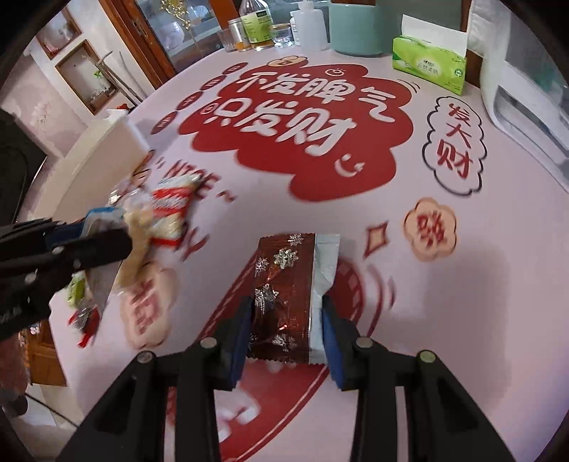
**How far from the camera would you say pixel x=117, y=280 is? A rough figure will do.**
approx. 161 mm

**Kindly provide the distance between pixel x=123, y=339 and pixel x=389, y=210. A rough figure will do.**
approx. 280 mm

**What's the straight distance from pixel x=405, y=109 over to pixel x=163, y=299? A rough figure will do.**
approx. 341 mm

**Q: distance between pixel x=377, y=370 and pixel x=363, y=162? A rough figure will do.**
approx. 173 mm

**Who's closer to the camera, pixel x=389, y=210 or pixel x=377, y=370?**
pixel x=377, y=370

**Does pixel x=163, y=299 or pixel x=405, y=109 sit farther from the camera?**
pixel x=405, y=109

